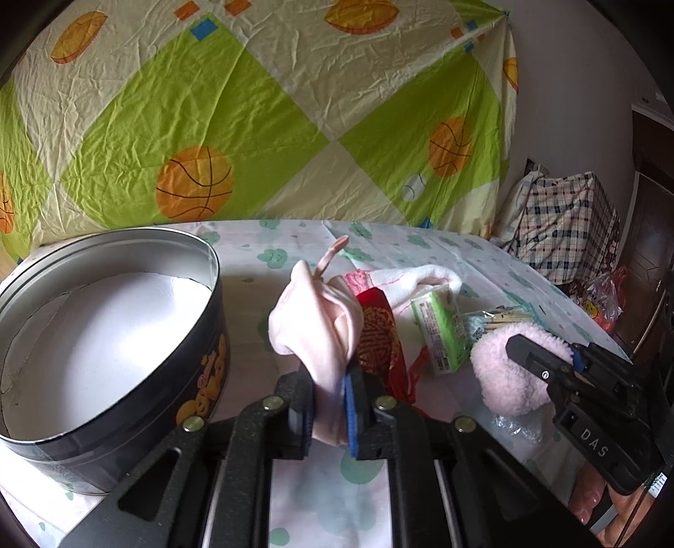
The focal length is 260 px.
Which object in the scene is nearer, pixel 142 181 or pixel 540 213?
pixel 142 181

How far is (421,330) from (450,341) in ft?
0.081

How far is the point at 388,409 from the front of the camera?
75 millimetres

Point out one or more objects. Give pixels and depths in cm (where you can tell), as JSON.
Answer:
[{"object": "pale pink cloth", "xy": [320, 333], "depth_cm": 10.5}, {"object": "round black tin", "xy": [105, 337]}]

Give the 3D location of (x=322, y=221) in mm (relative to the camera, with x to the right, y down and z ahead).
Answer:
(-14, -131, 496)

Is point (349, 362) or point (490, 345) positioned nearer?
point (349, 362)

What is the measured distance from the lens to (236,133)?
350 millimetres

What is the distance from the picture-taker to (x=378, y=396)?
8.4 centimetres

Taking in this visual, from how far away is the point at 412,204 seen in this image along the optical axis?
0.553 meters

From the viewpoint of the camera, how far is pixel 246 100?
0.320 m

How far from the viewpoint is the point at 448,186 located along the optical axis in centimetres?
54.7

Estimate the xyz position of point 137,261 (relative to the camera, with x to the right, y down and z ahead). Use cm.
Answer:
(-23.3, -3.3, 24.8)

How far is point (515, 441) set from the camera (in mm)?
138

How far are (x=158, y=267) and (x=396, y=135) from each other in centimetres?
48.8

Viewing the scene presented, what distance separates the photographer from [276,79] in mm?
314

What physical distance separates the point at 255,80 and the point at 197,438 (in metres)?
0.460

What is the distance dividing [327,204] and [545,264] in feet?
2.296

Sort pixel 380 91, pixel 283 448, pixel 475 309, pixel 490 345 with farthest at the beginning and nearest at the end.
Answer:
pixel 380 91
pixel 475 309
pixel 490 345
pixel 283 448
